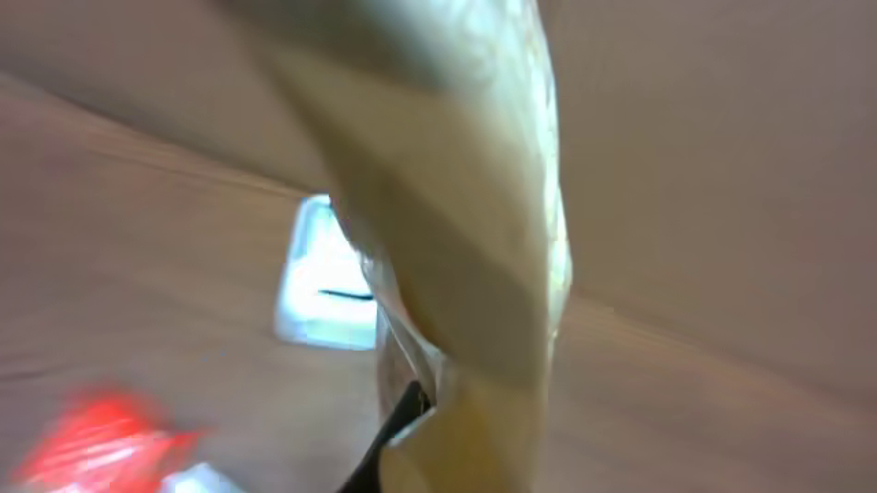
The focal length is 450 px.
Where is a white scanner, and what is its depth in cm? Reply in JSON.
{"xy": [326, 274], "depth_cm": 38.3}
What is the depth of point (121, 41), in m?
0.41
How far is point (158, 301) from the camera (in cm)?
40.4
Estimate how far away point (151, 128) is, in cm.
49.5
